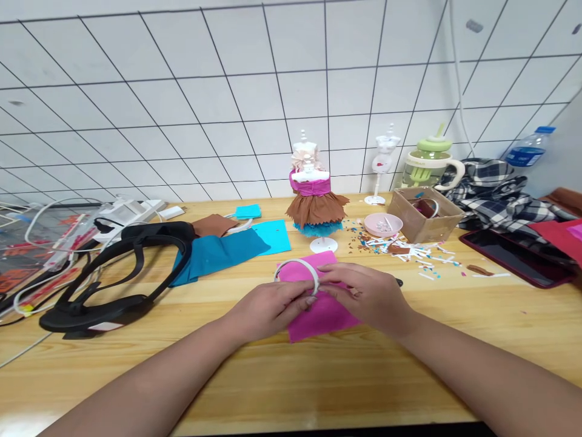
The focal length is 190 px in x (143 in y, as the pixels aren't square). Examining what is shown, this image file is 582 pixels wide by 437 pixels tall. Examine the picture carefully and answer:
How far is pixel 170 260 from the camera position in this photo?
1.573 feet

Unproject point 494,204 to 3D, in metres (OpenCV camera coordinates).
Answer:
(0.412, -0.038, 0.324)

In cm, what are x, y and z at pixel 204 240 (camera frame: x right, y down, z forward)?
(-19.7, 6.7, 47.7)

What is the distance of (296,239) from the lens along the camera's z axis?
1.524 ft

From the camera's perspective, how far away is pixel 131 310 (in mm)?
338

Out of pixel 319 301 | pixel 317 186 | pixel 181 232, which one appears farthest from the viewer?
pixel 181 232

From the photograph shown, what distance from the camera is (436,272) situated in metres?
0.321

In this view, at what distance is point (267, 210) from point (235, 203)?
0.399 ft

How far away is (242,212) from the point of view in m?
0.583

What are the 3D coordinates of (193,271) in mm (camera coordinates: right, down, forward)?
(-191, 141, 410)

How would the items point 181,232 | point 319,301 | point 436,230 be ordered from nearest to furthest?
point 319,301 < point 436,230 < point 181,232

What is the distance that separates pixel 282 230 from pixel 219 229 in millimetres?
167

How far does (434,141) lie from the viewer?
0.393 metres

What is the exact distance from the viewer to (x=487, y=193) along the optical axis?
0.371m

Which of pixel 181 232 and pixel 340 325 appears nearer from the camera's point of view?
pixel 340 325

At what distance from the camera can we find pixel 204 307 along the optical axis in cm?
35.9

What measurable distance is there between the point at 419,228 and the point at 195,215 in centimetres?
60.0

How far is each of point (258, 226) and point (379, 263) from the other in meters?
0.325

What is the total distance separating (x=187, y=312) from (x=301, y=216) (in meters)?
0.295

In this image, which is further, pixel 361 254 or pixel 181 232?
pixel 181 232

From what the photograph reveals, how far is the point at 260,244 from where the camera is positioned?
46.2 cm

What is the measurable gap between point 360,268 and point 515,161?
0.597 m

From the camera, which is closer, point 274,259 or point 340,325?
point 340,325
